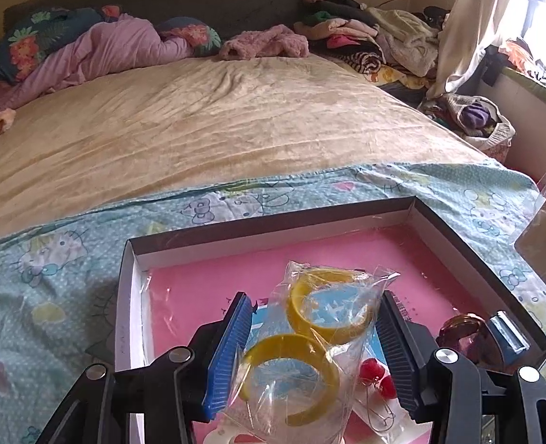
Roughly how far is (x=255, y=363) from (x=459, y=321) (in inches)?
6.72

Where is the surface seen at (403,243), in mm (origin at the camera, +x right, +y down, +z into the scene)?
(139, 23, 292)

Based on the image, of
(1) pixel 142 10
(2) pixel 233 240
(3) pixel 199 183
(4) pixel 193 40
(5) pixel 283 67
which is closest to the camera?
(2) pixel 233 240

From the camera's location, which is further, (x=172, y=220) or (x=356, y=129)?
(x=356, y=129)

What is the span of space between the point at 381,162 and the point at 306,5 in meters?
1.676

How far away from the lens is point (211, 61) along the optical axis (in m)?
1.098

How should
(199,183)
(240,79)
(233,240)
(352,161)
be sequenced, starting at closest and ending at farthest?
(233,240), (199,183), (352,161), (240,79)

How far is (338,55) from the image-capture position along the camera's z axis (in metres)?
1.370

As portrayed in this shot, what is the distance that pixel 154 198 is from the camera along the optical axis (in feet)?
1.085

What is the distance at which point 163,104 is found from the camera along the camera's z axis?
2.054 ft

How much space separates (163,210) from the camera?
319mm

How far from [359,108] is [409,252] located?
0.515 meters

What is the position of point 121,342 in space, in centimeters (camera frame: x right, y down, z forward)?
(-10.1, 7.7, 16.3)

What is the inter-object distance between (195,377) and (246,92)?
74.7 centimetres

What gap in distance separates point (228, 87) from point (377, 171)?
1.734ft

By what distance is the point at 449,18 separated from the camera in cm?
120.9

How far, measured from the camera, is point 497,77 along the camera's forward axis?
1.276 metres

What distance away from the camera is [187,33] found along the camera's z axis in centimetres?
111.3

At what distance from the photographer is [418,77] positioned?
1392mm

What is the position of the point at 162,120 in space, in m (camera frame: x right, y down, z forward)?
(-0.229, -0.205, 0.548)

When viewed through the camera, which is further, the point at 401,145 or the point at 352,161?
the point at 401,145

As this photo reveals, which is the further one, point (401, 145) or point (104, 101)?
point (104, 101)

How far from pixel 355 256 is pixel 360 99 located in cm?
61.6
